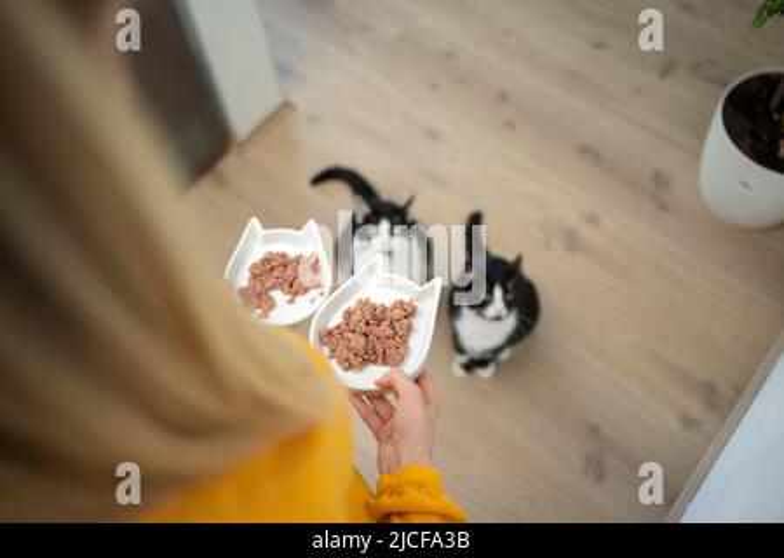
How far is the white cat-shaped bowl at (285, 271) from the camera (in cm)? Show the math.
Opposite edges: (278, 228), (278, 326)
True span: about 14.7 cm
Span in pixels = 326 - 228 = 98 px
Focal length: about 600 px
Distance from the camera = focal length * true span / span in pixels = 600 * 14.7 / 98 = 90.0 cm
